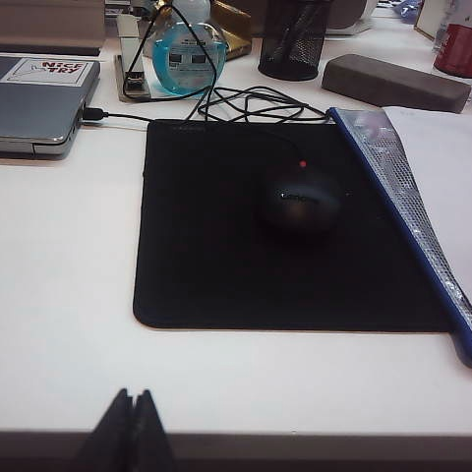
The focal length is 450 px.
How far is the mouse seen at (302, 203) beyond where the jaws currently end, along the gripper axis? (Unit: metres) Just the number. 0.221
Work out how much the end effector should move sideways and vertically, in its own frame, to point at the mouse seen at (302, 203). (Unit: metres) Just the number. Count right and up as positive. (0.092, -0.064)
